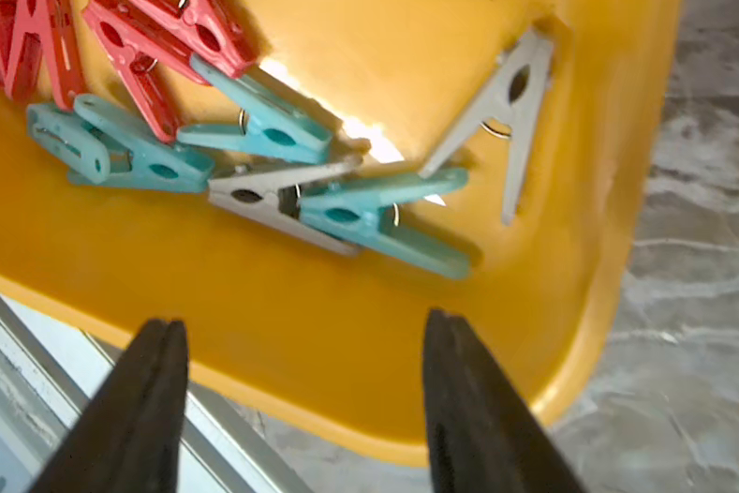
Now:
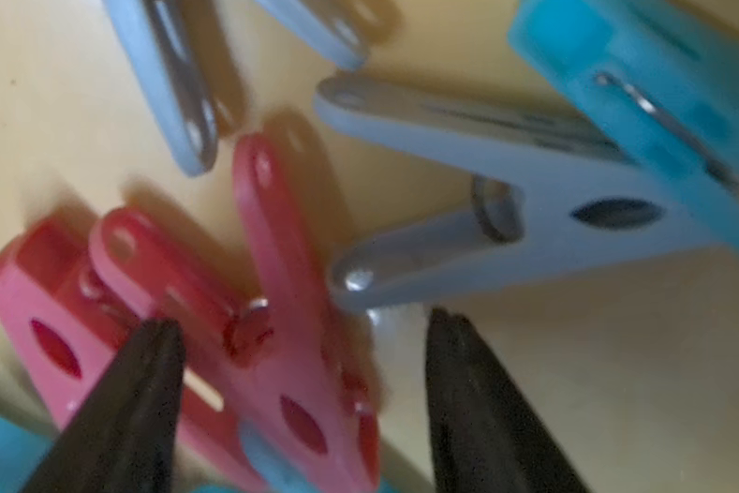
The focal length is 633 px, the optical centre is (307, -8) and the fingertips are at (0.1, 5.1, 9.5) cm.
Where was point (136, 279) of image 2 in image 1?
out of view
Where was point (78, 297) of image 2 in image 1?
[119, 12]
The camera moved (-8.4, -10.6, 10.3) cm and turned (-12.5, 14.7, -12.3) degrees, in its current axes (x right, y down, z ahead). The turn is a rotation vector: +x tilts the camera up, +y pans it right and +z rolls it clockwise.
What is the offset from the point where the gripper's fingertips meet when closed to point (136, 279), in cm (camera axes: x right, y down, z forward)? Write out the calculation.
In image 1: out of view, so can't triangulate
Depth by eye ≈ 9.6 cm
Right of the camera ≈ -2.6 cm
Down from the camera ≈ 4.1 cm
From the fingertips = (right, down, depth) - fingertips = (-2.6, 4.1, 9.6) - (0.1, 5.1, 9.5) = (-2.7, -1.0, 0.1) cm
Between the fingers? maybe
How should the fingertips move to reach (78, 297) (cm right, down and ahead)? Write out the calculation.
In image 1: (119, 12)
Lens distortion: small
Corrected for the turn = (119, 12) rotated by (12.5, -14.7, 12.3) degrees = (-68, -200)
Disparity in y = -200 - 297 = -497 px
Pixels from centre = -200 - (-8) = -192 px
Depth = (focal length × move down - pixels from centre × move ahead) / disparity = (633 × (-10.6) - (-192) × 10.3) / (-497) = (-6709.8 - (-1977.6)) / (-497) = -4732.2 / (-497) = 9.5 cm
Right of the camera ≈ -3.5 cm
Down from the camera ≈ 4.3 cm
From the fingertips = (right, down, depth) - fingertips = (-3.5, 4.3, 9.5) - (0.1, 5.1, 9.5) = (-3.6, -0.8, 0.0) cm
Between the fingers? maybe
